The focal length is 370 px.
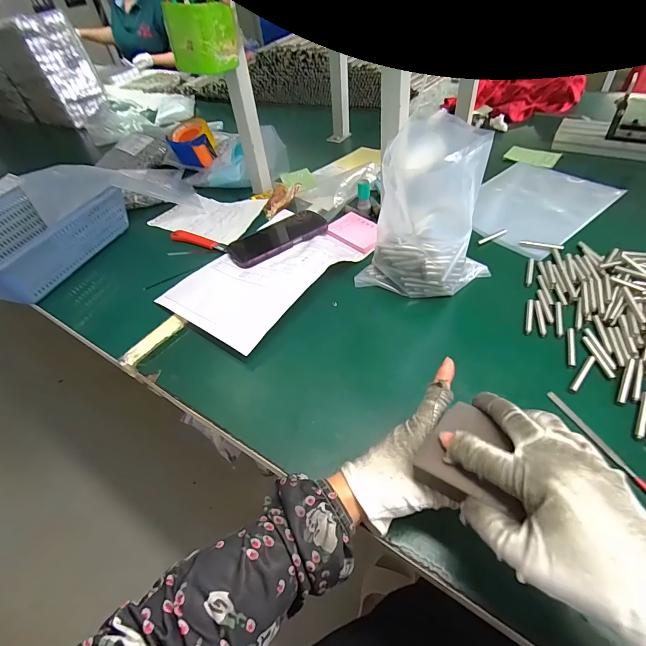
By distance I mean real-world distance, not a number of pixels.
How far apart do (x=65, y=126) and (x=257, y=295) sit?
1851 mm

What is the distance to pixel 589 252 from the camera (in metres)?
0.526

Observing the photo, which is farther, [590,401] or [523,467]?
[590,401]

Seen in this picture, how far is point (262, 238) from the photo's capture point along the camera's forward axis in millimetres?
843

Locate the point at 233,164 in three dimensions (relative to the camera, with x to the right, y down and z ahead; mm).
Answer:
(-183, -323, 748)

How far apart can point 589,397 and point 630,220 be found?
38.8cm

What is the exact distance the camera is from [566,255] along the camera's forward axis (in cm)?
52.9

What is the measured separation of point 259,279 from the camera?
563 mm

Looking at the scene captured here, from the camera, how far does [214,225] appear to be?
0.727 metres

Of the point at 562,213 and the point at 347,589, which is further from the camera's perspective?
the point at 347,589

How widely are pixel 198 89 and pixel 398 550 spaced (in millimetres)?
1768

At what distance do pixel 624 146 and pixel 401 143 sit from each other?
0.580m

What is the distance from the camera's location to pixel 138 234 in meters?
0.764

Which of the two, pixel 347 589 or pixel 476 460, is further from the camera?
pixel 347 589

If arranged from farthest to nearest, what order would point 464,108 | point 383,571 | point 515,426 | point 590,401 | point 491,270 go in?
point 383,571 > point 464,108 > point 491,270 > point 590,401 > point 515,426

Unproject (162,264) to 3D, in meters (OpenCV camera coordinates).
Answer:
(-0.348, -0.128, 0.794)

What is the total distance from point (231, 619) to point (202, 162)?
2.946 feet

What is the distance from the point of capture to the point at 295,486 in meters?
0.293

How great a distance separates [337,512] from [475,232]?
492 mm

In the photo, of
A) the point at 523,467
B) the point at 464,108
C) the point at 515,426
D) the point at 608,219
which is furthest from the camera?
the point at 464,108

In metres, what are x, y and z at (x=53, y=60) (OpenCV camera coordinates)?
(-0.994, -0.965, 1.352)

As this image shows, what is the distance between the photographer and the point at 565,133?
2.553 ft

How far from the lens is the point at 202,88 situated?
1.519 m
